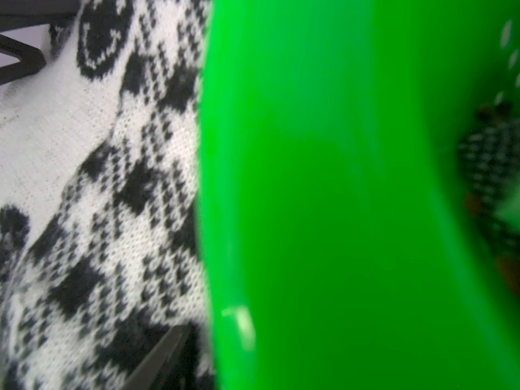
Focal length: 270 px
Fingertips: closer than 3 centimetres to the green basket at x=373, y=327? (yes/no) no
